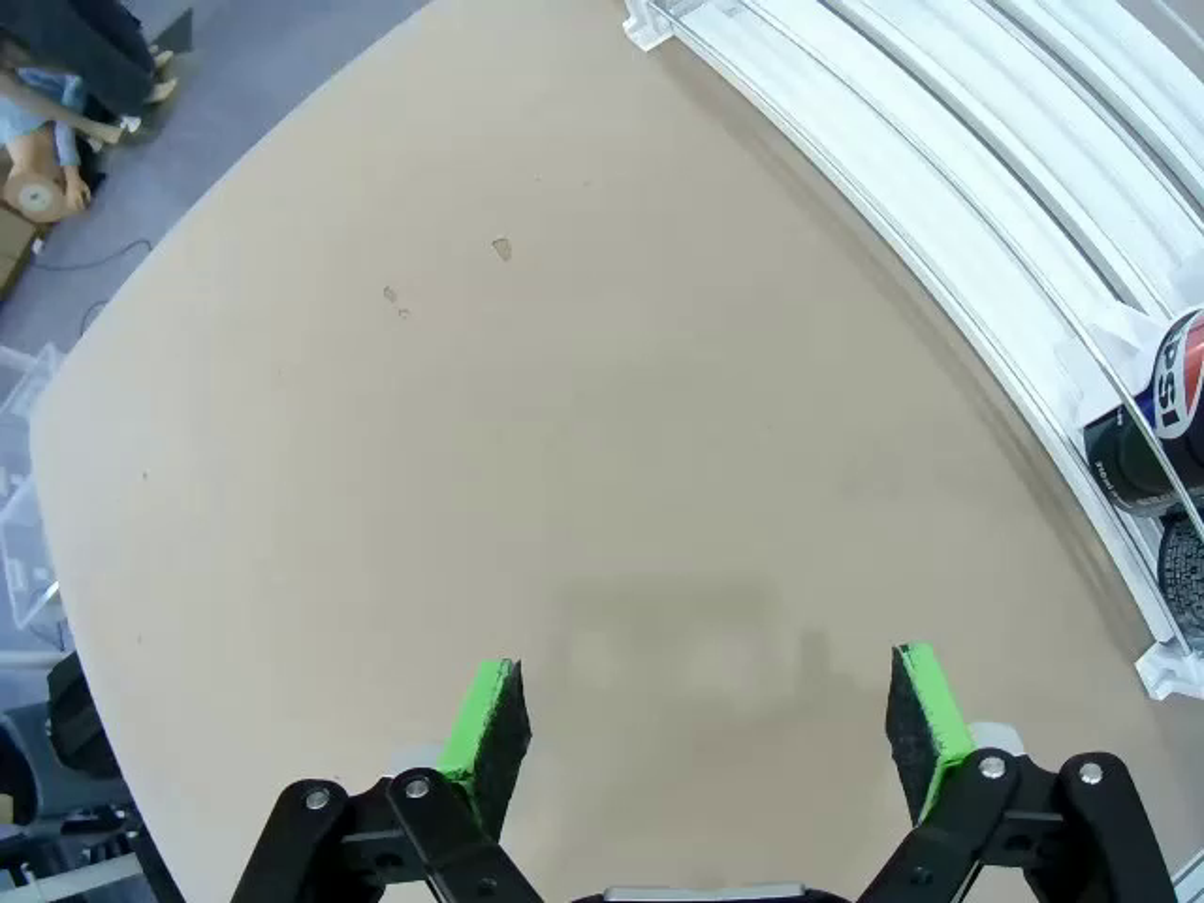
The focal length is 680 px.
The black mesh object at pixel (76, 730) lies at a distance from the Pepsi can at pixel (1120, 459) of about 1.660 m.
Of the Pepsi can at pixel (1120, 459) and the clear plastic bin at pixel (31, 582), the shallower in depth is the Pepsi can.
